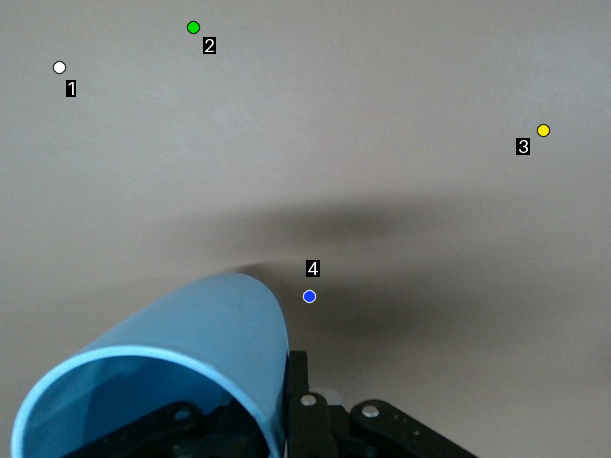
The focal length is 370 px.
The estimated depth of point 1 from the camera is 20cm.
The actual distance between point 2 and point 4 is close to 17cm.
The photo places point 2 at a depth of 21cm.
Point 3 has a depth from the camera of 24cm.
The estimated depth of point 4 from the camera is 24cm.
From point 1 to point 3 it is 29cm.
